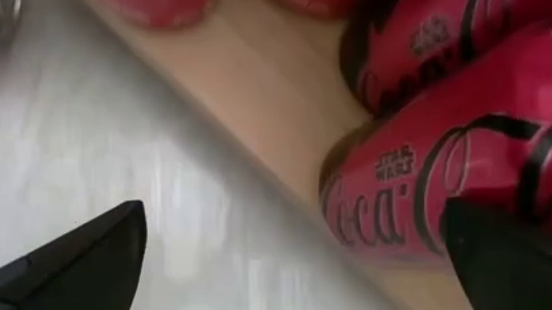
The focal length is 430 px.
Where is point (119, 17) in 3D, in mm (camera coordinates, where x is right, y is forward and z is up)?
(-68, 183, 60)

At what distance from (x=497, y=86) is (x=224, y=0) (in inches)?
5.55

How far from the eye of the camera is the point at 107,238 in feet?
0.271

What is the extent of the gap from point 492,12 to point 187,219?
16.2 cm

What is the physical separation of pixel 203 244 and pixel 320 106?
0.304ft

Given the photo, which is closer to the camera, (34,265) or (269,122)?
(34,265)

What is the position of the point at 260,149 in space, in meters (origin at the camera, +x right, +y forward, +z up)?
(-0.008, 0.198, 0.002)

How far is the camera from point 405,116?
5.63 inches

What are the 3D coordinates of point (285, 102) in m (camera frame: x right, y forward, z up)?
(0.004, 0.207, 0.025)

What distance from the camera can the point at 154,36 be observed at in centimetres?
19.3

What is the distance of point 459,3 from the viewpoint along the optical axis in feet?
0.452

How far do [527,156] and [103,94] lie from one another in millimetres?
196

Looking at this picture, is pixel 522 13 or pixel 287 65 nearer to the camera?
pixel 522 13

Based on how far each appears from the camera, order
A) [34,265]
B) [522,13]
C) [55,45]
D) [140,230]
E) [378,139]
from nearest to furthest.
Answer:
1. [34,265]
2. [140,230]
3. [522,13]
4. [378,139]
5. [55,45]

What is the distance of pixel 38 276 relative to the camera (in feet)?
0.217

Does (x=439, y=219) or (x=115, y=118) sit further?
(x=115, y=118)

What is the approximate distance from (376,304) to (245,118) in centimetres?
13.0

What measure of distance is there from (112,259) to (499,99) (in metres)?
0.094

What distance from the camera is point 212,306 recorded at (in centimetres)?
21.5

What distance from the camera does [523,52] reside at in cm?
10.4

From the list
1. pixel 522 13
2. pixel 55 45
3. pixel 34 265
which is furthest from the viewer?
pixel 55 45

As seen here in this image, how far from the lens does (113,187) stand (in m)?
0.213

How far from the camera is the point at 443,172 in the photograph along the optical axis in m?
0.116
